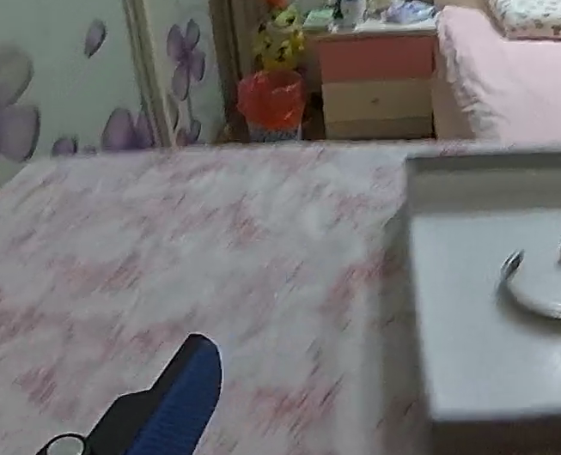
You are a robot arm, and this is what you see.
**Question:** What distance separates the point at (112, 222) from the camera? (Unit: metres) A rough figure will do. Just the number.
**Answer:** 0.39

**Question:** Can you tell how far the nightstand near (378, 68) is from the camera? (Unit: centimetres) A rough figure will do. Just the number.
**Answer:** 191

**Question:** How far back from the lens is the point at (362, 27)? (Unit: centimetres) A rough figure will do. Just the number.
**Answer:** 186

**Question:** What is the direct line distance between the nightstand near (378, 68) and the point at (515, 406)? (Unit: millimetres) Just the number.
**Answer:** 1853

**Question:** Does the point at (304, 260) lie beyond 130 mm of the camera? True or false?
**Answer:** true

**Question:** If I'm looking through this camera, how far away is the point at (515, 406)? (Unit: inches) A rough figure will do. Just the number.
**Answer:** 8

